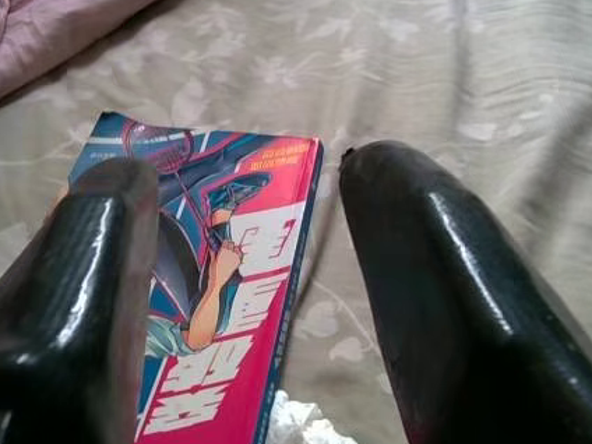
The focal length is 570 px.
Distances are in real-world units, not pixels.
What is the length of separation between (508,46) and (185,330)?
0.308 metres

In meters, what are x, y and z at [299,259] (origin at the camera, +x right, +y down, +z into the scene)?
(0.001, 0.019, 0.295)

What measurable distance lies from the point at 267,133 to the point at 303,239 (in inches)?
3.77

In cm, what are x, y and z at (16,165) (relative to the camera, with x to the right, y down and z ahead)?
(-18.8, -3.8, 35.7)

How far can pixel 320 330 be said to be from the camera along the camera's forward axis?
282 millimetres

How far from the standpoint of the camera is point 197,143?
0.351 metres

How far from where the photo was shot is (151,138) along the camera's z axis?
1.163ft

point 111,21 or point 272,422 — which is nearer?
point 272,422

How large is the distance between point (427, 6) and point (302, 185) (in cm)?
21.8

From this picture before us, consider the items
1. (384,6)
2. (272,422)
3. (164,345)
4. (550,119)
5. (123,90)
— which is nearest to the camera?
(272,422)

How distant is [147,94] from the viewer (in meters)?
0.396

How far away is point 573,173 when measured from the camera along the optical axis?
341mm

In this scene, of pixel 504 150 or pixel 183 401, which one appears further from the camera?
pixel 504 150

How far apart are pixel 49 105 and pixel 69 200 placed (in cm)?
36.6

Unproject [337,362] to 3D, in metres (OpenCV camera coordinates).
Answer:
(0.019, 0.066, 0.272)

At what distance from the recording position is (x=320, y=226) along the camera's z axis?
31.6 cm

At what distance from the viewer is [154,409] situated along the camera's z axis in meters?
0.249

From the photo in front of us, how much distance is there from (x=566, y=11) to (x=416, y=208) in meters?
0.436

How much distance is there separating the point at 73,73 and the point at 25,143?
0.252 ft

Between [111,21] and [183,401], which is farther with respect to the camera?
[111,21]

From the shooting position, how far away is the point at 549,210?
1.066 ft

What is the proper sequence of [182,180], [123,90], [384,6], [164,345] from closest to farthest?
1. [164,345]
2. [182,180]
3. [123,90]
4. [384,6]

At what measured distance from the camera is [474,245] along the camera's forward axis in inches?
2.67
